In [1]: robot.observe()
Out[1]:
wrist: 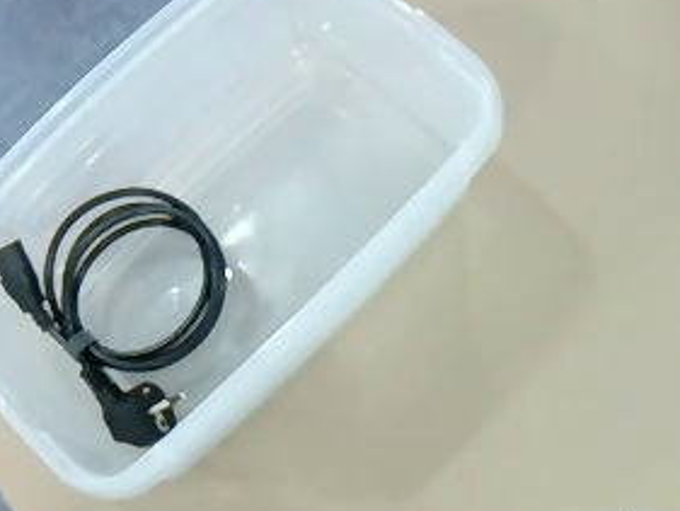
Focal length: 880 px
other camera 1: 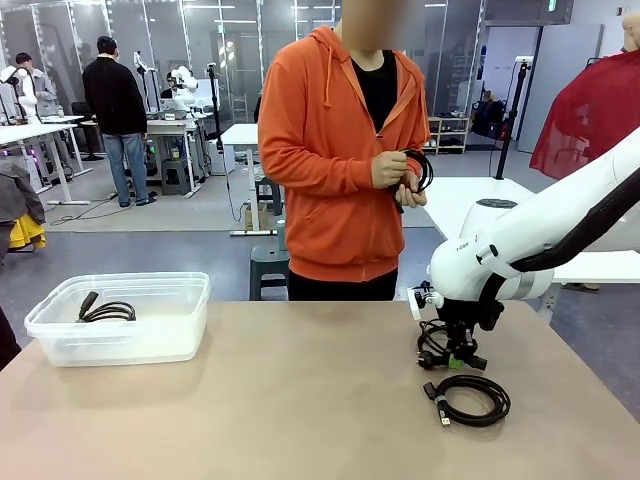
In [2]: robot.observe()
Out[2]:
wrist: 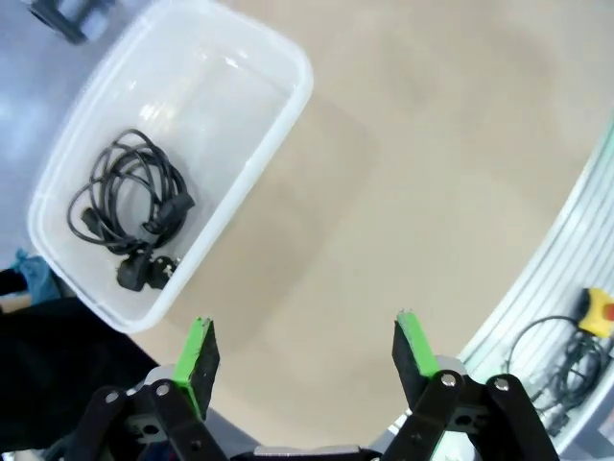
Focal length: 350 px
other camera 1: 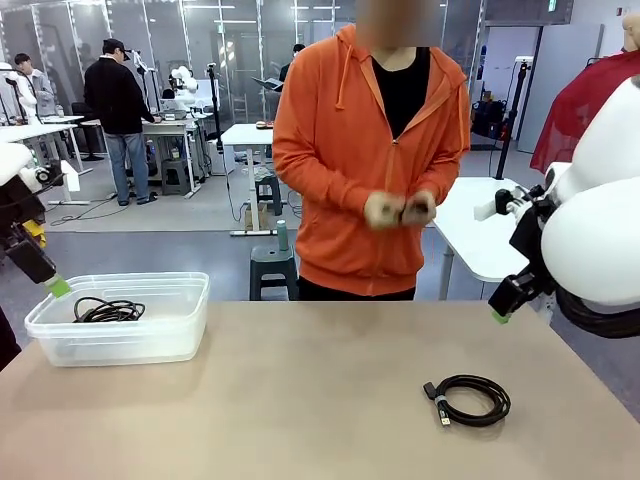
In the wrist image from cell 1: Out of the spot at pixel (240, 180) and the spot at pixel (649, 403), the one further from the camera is the spot at pixel (240, 180).
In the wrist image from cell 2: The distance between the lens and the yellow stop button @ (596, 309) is 47.7 cm.
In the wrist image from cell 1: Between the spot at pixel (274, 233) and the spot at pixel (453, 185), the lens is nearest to the spot at pixel (453, 185).
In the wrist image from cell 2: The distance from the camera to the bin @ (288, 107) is 29.4 cm.
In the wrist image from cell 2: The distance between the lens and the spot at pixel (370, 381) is 42.0 cm.
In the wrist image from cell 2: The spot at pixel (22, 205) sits 140.8 cm from the camera.
